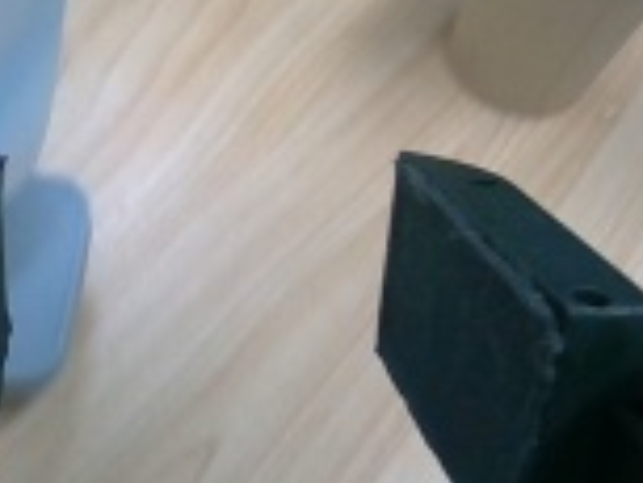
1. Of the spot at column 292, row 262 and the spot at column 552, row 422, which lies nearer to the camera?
the spot at column 552, row 422
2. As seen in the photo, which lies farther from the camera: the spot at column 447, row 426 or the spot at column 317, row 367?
the spot at column 317, row 367
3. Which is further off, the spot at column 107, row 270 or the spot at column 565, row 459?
the spot at column 107, row 270
